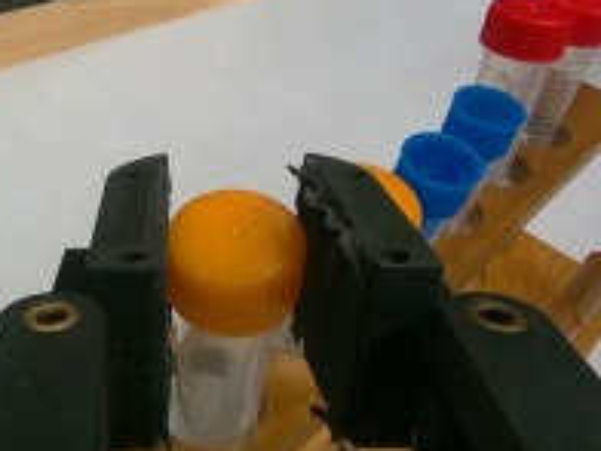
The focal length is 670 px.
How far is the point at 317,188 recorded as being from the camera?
0.326 feet

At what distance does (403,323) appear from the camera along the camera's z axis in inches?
3.17

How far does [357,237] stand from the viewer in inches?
3.31

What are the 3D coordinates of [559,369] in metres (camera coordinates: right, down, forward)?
(0.024, 0.013, 0.069)

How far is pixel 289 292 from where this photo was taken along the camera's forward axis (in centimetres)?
9.8

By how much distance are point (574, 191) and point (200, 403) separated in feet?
0.974

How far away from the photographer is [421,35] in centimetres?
46.3

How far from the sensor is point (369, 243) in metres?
0.082

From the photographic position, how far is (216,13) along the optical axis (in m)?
0.438

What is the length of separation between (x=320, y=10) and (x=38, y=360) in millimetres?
438

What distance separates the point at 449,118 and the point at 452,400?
3.96 inches

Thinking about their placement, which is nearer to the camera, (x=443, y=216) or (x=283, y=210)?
(x=283, y=210)

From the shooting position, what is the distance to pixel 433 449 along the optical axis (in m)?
0.080

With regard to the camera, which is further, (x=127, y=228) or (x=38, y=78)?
(x=38, y=78)

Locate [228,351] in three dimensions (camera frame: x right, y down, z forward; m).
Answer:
(-0.011, 0.019, 0.100)

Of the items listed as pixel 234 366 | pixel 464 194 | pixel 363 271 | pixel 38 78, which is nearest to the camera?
pixel 363 271

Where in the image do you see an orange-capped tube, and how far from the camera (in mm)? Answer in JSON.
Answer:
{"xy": [234, 265], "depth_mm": 94}

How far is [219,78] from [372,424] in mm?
318
